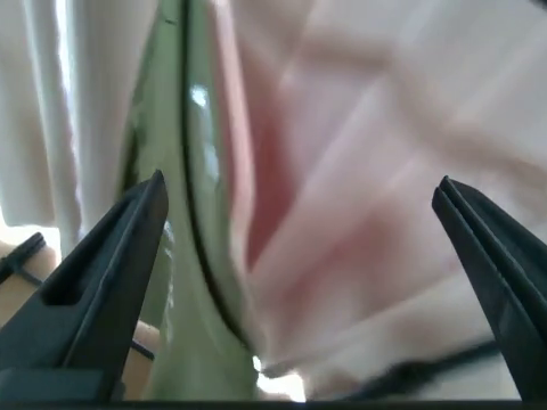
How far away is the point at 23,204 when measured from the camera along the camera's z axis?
0.778m

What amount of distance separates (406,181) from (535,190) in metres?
0.140

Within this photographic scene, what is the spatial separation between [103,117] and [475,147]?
1.564 feet

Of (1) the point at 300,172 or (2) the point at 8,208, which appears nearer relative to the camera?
(1) the point at 300,172

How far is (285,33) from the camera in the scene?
0.362 metres

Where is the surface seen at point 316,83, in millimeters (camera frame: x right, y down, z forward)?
(46, -130, 397)

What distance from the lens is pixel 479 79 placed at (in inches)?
13.48

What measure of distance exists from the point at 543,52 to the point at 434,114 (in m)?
0.101

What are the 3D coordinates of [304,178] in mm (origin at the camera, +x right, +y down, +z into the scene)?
(43, -36, 503)

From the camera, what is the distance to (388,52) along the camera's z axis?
1.154 feet

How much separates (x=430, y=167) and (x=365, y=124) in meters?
0.092

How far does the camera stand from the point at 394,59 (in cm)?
35.4

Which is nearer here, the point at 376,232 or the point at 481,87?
the point at 481,87

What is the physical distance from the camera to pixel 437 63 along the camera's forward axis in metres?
0.346

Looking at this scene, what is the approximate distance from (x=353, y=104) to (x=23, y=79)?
440 millimetres

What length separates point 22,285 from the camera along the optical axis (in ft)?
3.093

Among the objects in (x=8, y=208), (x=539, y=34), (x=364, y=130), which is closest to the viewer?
(x=539, y=34)

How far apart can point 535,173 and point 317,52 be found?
269 millimetres

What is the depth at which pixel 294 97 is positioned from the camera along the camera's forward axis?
16.43 inches

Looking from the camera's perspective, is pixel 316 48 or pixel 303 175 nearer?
pixel 316 48

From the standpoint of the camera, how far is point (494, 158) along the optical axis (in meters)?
0.396

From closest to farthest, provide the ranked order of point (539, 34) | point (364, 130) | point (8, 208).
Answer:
point (539, 34) < point (364, 130) < point (8, 208)

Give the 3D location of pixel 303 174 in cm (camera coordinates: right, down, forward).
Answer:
(4.1, -4.0, 49.9)
